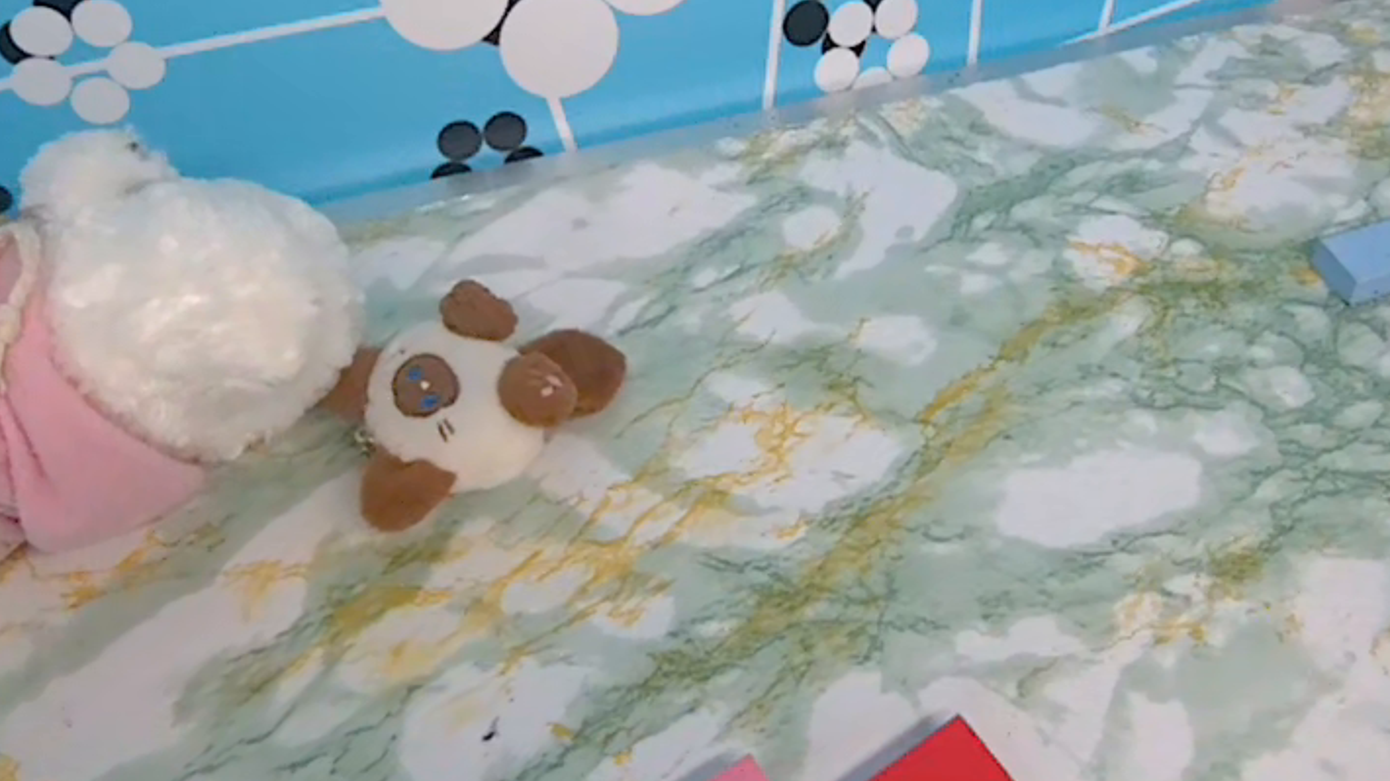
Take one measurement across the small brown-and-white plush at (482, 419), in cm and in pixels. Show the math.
True size ≈ 6.8 cm
Opposite edges: (418, 324), (520, 475)
Apparent size = √((520 − 418)² + (475 − 324)²) = 182 px
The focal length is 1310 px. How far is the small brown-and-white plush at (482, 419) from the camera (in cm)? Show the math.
Distance from the camera = focal length × true size ÷ apparent size = 1310 × 6.8 ÷ 182 = 48.9 cm
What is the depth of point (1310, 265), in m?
0.602
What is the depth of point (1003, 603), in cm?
47.1
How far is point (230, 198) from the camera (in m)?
0.432
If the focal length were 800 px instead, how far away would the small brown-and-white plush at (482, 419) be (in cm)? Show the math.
Distance from the camera = focal length × true size ÷ apparent size = 800 × 6.8 ÷ 182 = 29.9 cm
